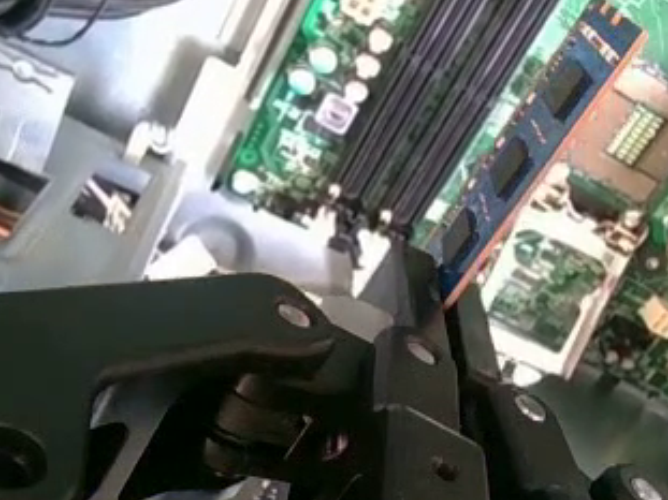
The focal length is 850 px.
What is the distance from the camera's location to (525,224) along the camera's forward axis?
11.78 inches

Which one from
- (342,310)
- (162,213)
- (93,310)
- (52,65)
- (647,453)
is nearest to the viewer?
(93,310)

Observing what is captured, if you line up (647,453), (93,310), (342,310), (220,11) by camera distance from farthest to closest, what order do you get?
(647,453)
(220,11)
(342,310)
(93,310)

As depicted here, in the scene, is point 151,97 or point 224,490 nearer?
point 224,490

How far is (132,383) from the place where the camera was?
8.8 cm

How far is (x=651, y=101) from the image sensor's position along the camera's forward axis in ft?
0.933

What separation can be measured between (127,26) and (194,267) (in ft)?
0.270

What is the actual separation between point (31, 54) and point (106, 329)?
0.174 metres

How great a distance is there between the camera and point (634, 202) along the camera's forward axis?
30.1 cm

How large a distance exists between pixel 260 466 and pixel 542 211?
0.701 ft

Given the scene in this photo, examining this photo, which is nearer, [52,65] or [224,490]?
[224,490]

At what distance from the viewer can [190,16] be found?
0.291m

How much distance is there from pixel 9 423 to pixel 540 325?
0.272 meters

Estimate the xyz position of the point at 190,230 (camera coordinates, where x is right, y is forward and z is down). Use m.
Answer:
(-0.053, 0.320, -0.007)

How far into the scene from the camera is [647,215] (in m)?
0.305

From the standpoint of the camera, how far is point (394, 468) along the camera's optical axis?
8.6 centimetres

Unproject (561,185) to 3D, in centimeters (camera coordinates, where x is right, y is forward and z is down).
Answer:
(8.1, 29.9, -2.3)

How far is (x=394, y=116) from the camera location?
285 mm

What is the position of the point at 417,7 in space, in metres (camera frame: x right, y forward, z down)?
(0.027, 0.271, -0.075)

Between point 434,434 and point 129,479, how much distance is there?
0.037 metres

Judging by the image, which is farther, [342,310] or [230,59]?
[230,59]

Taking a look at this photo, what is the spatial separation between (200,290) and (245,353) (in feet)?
0.036

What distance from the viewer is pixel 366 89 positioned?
0.915 feet
